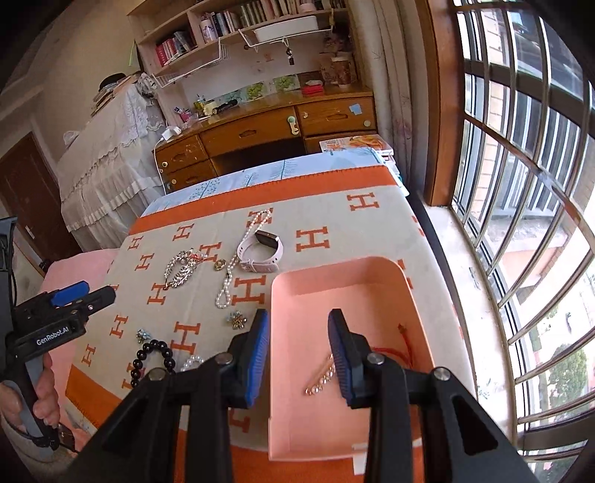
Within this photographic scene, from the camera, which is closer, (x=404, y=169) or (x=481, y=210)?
(x=481, y=210)

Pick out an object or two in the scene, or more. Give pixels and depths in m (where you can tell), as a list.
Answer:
- pink box (334, 275): 0.236 m
- rhinestone clip (321, 379): 0.191 m
- red cord bracelet (405, 342)

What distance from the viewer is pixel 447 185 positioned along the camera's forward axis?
2.350 ft

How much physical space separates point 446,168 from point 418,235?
61.6cm

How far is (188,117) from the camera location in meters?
1.177

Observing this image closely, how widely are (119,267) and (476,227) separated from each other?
1096 mm

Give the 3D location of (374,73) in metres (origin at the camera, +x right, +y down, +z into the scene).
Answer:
(0.302, -0.724, 0.646)

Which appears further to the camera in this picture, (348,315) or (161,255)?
(161,255)

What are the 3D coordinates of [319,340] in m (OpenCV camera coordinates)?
(0.022, 0.086, 0.219)

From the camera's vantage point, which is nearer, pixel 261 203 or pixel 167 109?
pixel 261 203

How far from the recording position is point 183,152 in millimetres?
1006

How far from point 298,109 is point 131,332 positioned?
971mm

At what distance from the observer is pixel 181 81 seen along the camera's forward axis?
3.509 feet

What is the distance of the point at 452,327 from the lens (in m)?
0.187

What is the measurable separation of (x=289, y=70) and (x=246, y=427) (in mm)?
1592

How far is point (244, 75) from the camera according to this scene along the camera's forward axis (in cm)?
109.8

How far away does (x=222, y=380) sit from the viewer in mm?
64

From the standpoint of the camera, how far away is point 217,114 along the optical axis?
3.613 feet
